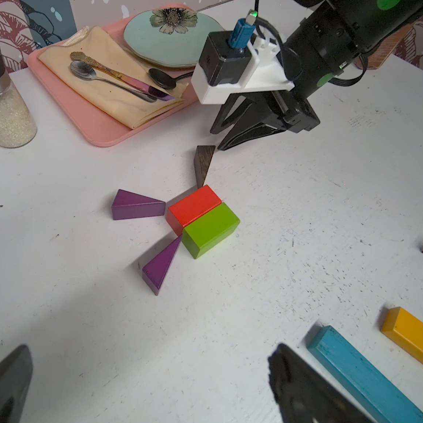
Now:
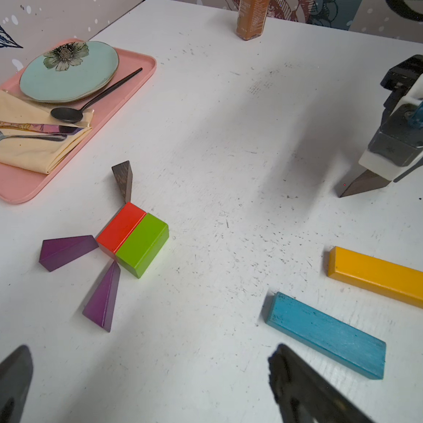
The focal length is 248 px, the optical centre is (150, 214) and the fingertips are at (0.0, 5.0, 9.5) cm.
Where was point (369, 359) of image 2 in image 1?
out of view
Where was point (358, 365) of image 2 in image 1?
out of view
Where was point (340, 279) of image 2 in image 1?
[393, 339]
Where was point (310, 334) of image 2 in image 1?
[351, 376]
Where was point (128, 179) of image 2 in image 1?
[209, 163]
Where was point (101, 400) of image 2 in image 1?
[137, 351]
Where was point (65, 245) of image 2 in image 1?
[137, 202]
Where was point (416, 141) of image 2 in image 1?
out of view
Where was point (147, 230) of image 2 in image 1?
[219, 218]
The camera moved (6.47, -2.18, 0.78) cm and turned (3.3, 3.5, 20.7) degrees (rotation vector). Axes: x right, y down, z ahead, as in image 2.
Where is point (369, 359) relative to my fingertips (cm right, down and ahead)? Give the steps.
Match in image 1: out of view, so can't triangulate
Depth by eye ~ 20.7 cm
Right of the camera ~ 18.4 cm
Down from the camera ~ 11.4 cm
From the fingertips = (right, down, depth) - fingertips = (18.4, 11.4, 20.7) - (0.0, 5.0, 9.5) = (18.4, 6.4, 11.2) cm
If I closed now, would that point be between the fingertips? no
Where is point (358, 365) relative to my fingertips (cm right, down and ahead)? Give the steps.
Match in image 1: out of view, so can't triangulate
Depth by eye ~ 20.6 cm
Right of the camera ~ 17.4 cm
Down from the camera ~ 11.8 cm
From the fingertips = (right, down, depth) - fingertips = (17.4, 11.8, 20.6) - (0.0, 5.0, 9.5) = (17.4, 6.8, 11.1) cm
If I closed now, would that point be between the fingertips? no
